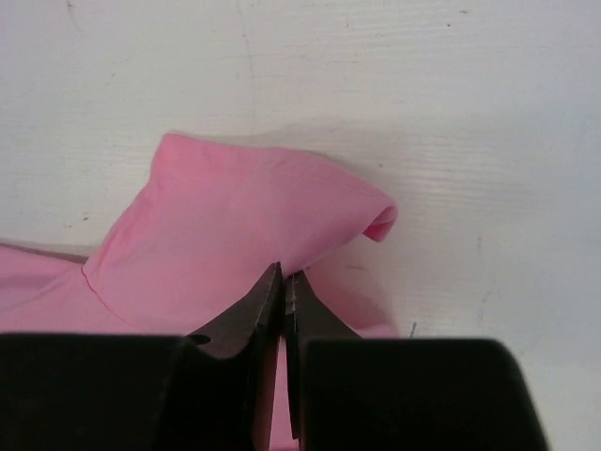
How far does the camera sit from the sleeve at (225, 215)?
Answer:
about 0.232 metres
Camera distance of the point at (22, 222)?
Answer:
about 0.278 metres
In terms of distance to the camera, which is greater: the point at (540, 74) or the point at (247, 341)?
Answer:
the point at (540, 74)
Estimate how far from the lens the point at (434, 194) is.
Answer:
about 0.218 metres
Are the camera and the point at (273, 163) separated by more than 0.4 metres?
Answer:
no
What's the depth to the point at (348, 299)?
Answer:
about 0.237 metres
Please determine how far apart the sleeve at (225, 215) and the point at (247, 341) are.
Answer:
about 0.166 metres
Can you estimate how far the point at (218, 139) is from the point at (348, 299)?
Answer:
about 0.133 metres
